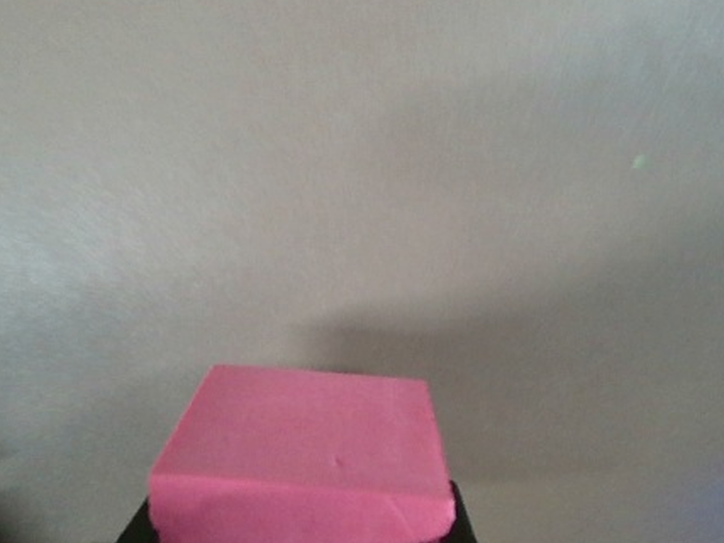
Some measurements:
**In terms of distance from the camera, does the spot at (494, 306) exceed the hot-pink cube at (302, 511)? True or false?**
true

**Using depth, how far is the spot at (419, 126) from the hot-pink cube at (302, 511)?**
136mm

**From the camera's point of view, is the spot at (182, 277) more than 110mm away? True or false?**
true

